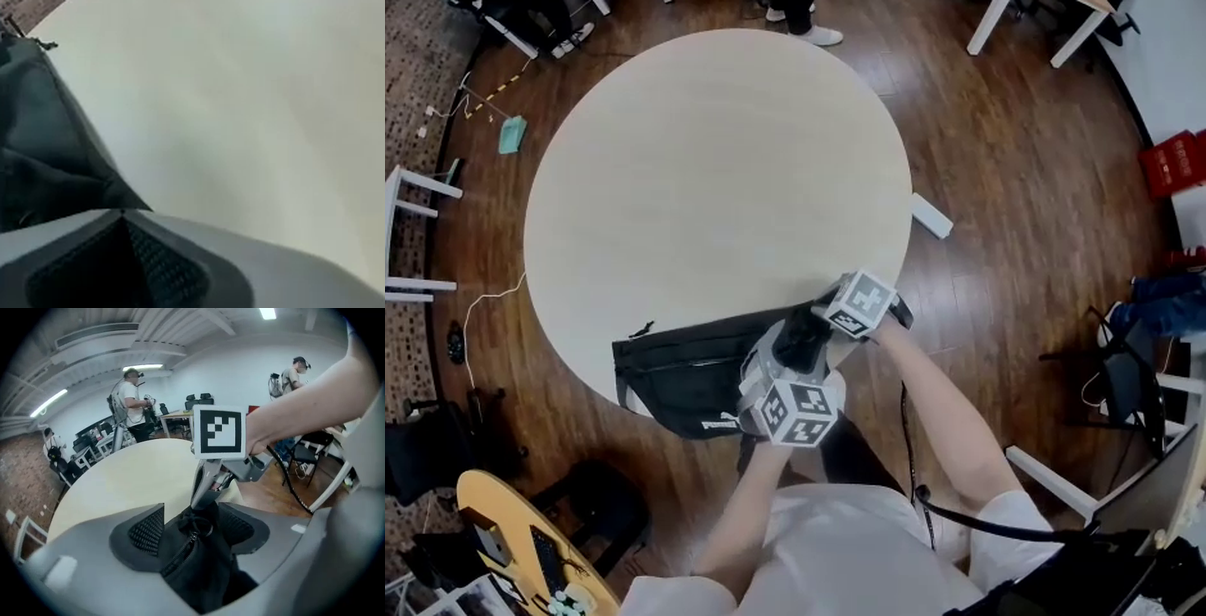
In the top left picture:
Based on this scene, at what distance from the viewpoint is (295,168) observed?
14.6 centimetres

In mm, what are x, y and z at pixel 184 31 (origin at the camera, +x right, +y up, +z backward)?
(-4, 147, -247)

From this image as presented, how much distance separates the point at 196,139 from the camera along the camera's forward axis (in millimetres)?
175

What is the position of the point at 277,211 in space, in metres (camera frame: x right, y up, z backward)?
(0.050, -0.034, -0.137)

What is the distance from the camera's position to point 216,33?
0.231 meters

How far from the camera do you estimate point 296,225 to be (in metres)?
0.130

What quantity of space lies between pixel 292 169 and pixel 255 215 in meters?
0.037

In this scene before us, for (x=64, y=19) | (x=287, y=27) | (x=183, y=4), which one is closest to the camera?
(x=287, y=27)

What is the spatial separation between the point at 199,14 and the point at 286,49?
0.133m

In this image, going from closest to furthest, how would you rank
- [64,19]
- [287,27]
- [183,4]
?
[287,27] → [183,4] → [64,19]

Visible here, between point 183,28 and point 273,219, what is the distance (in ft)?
0.760

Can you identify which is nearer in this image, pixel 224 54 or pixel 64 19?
pixel 224 54

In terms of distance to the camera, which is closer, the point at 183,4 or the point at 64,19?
the point at 183,4

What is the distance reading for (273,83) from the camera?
0.594 ft

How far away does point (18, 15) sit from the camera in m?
1.746

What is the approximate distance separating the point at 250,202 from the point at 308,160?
0.045 m

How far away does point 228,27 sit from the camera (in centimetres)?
23.1

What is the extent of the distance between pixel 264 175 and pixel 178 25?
21.5 centimetres

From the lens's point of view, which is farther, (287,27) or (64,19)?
(64,19)

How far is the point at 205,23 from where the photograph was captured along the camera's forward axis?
9.72 inches

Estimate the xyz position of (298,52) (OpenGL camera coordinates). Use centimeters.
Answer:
(10.0, 8.5, -18.9)

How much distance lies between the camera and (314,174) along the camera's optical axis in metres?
0.141

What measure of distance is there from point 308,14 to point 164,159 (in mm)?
213
